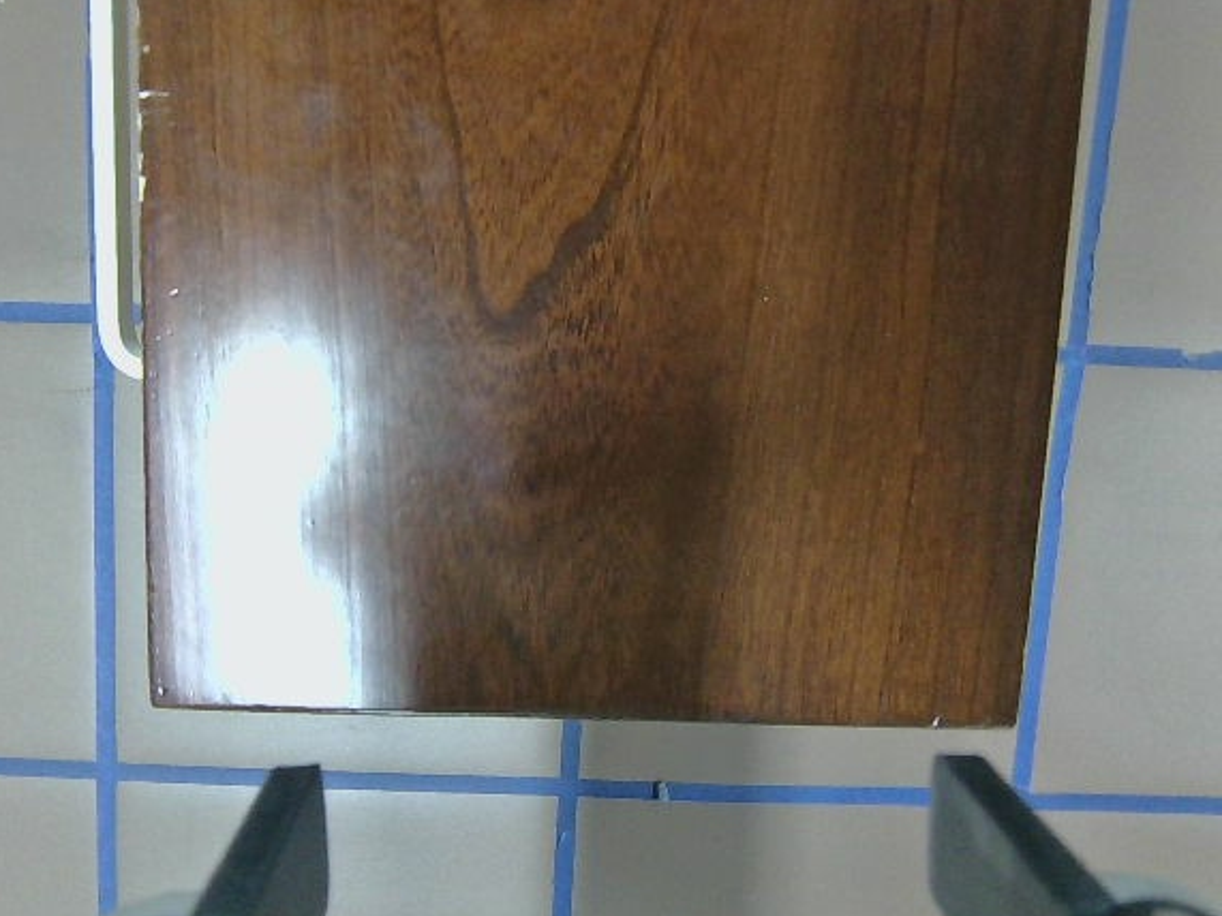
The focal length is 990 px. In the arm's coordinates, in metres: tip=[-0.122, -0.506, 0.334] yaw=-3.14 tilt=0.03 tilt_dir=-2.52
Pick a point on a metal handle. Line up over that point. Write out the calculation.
Metal handle: at (112, 123)
Going straight down, the gripper lands at: (576, 578)
Error right in the image ≈ -0.147 m
Error up in the image ≈ 0.143 m
Image right, in the arm's axes = (cos(yaw), sin(yaw)) = (cos(-3.14), sin(-3.14)) = (-1.000, -0.002)
Image up, in the arm's axes = (-sin(yaw), cos(yaw)) = (0.002, -1.000)
Move = error right * image right + error up * image up = -0.147 * (-1.000, -0.002) + 0.143 * (0.002, -1.000) = (0.147, -0.143) m
Goal = tip + move = (-0.122, -0.506) + (0.147, -0.143) = (0.025, -0.649) m
Distance to move = sqrt(0.147^2 + (-0.143)^2) = 0.205 m
Lined up already (within 0.02 m)? 0.205 >= 0.02, so no
